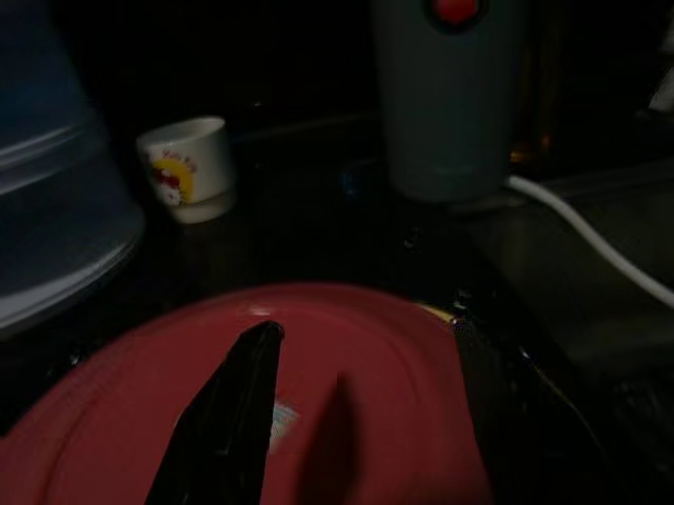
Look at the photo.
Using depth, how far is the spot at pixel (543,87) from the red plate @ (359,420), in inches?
The distance is about 14.5 inches.
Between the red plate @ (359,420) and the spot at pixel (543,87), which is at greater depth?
The farther one is the spot at pixel (543,87).
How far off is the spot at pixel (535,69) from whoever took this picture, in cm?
Estimated at 38.4 centimetres.
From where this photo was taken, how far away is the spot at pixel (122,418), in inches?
7.0 inches from the camera.
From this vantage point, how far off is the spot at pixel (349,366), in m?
Estimated at 0.180 metres.
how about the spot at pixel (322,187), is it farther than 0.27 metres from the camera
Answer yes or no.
yes
